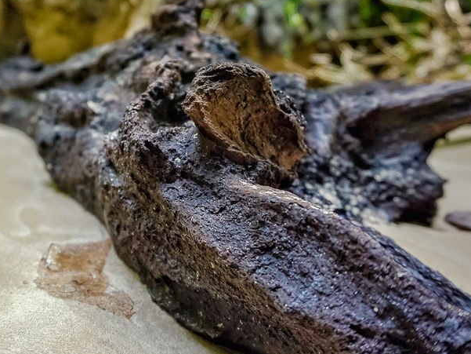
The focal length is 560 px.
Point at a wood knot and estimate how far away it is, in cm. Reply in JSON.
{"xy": [245, 115], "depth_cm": 64.8}
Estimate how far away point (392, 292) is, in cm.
50.3
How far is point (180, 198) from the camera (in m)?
0.607
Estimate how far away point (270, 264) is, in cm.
53.9
